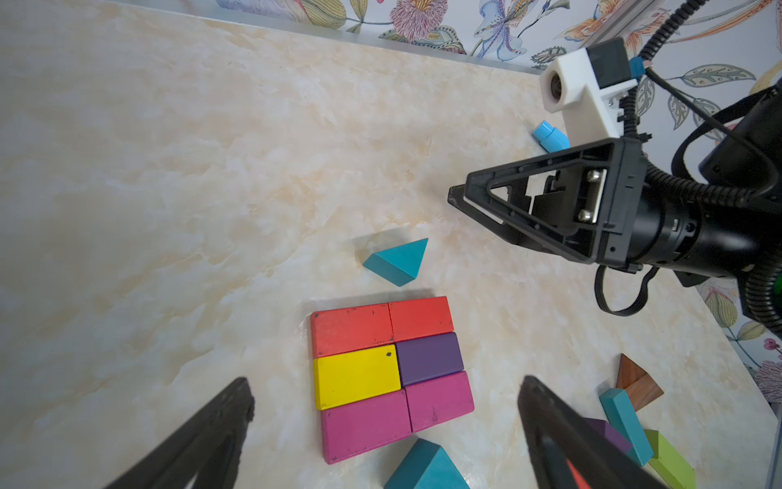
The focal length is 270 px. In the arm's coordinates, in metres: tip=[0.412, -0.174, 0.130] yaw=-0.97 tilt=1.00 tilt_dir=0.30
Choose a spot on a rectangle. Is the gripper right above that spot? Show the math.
Rectangle: pixel (360, 371)
Spot straight below the gripper: (320, 389)
Error right in the picture ≈ 0.027 m
Error up in the picture ≈ 0.011 m
Picture right, in the arm's axes = (cos(yaw), sin(yaw)) = (cos(-0.97), sin(-0.97)) = (0.565, -0.825)
Picture up, in the arm's axes = (-sin(yaw), cos(yaw)) = (0.825, 0.565)
Move = error right × picture right + error up × picture up = 0.027 × (0.565, -0.825) + 0.011 × (0.825, 0.565) = (0.024, -0.016) m
Target = tip + move = (0.412, -0.174) + (0.024, -0.016) = (0.436, -0.190) m
Distance to move = √(0.024² + (-0.016)²) = 0.029 m
Lined up (within 0.02 m)? 0.029 ≥ 0.02, so no
